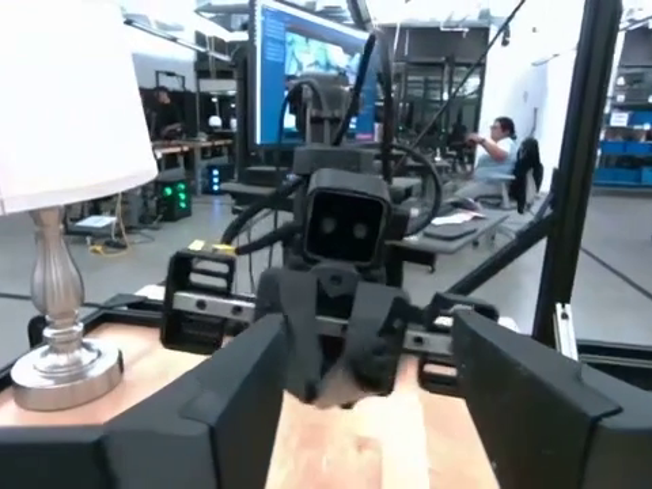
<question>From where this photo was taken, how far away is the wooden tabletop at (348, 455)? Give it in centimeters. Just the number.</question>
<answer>47.0</answer>
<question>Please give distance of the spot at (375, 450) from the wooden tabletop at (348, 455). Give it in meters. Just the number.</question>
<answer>0.032</answer>
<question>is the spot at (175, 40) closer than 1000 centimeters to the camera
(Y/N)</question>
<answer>Y</answer>
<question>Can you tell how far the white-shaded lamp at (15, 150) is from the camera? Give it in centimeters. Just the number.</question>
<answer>39.6</answer>
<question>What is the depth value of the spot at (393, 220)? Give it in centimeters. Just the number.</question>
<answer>27.8</answer>
